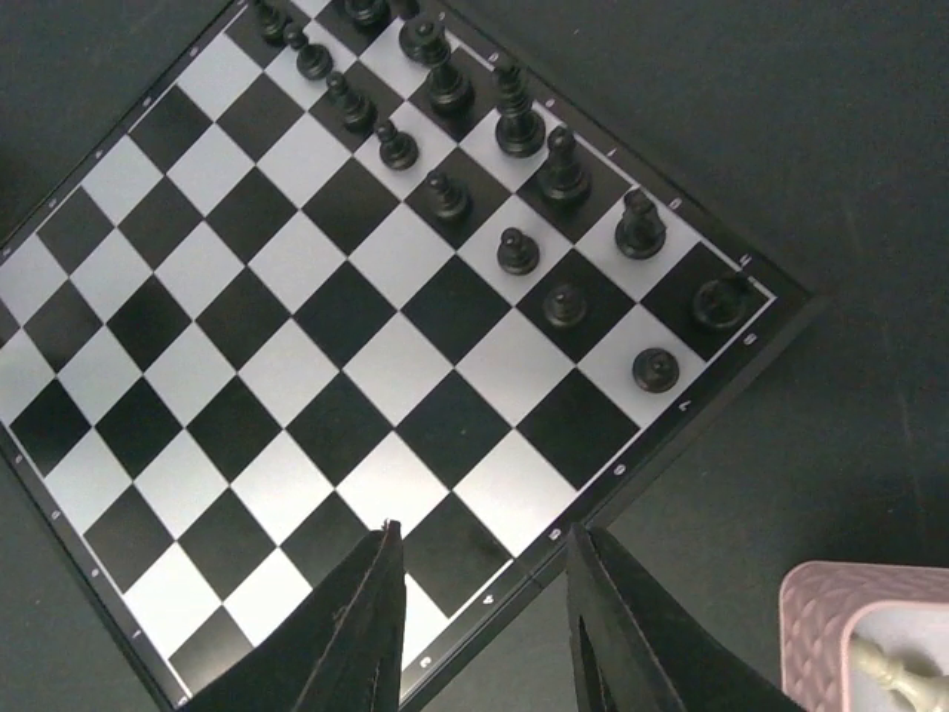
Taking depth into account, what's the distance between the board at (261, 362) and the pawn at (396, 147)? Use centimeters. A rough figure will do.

roughly 10 cm

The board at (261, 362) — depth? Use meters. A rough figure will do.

I'd say 0.23 m.

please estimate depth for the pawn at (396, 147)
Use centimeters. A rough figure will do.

I'd estimate 23 cm.

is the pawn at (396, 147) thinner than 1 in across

yep

